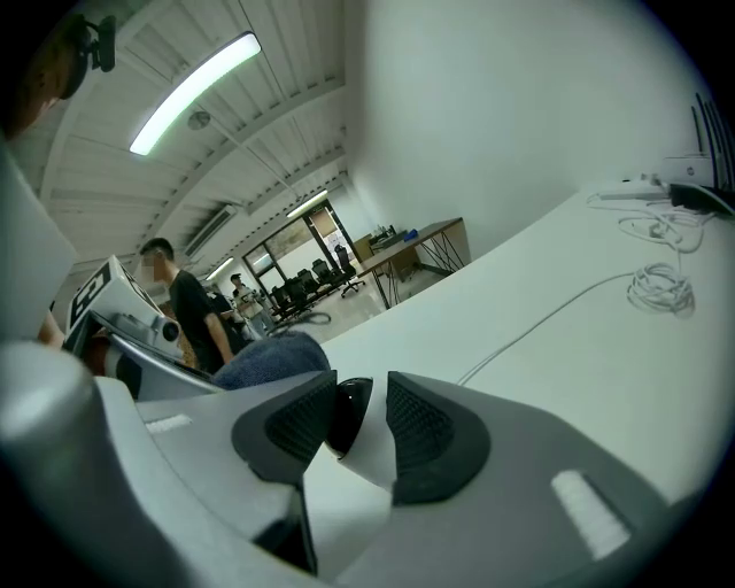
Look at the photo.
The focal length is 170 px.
Prompt: Which is closer to where the photo was taken from, pixel (518, 345) or pixel (324, 377)?
Response: pixel (324, 377)

Prompt: Hey, which is nearer the camera, pixel (394, 151) or pixel (270, 161)?
Response: pixel (394, 151)

Prompt: how far away is pixel (385, 147) from the camera in this shot
In meters, please.
Response: roughly 1.64 meters

